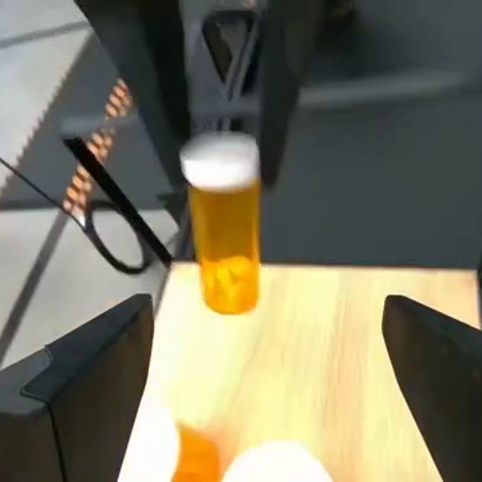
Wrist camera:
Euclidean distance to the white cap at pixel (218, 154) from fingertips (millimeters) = 56
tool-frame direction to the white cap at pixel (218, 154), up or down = up
